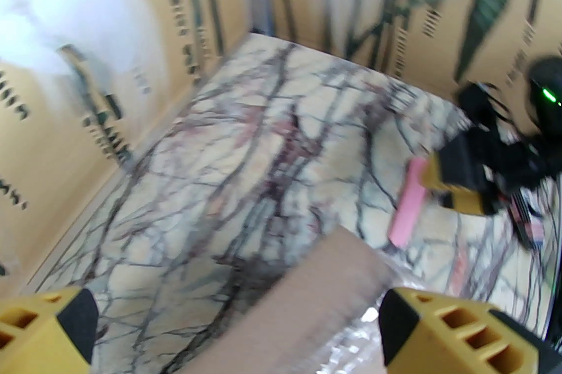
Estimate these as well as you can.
Question: Which vertical direction in the frame gets the cutter over to the taped box at <298, 291>?
Answer: Down.

Question: If the robot picked up the cutter, would it need to carry it left or right to reach the taped box at <298, 291>?
Answer: Left.

Question: Is the taped box at <298, 291> a place that the cutter reaches by moving closer to the camera or farther from the camera?
Answer: Closer.

